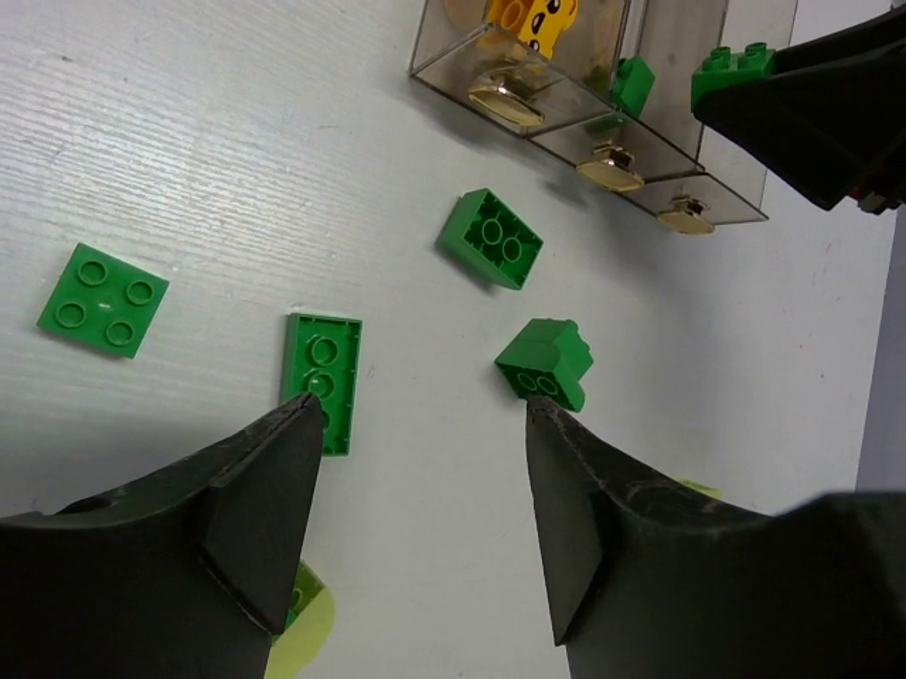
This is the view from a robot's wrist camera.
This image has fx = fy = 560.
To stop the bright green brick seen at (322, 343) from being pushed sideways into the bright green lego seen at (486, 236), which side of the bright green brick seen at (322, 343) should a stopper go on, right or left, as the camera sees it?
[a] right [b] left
[a]
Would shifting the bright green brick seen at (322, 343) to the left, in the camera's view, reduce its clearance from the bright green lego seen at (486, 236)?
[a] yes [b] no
[b]
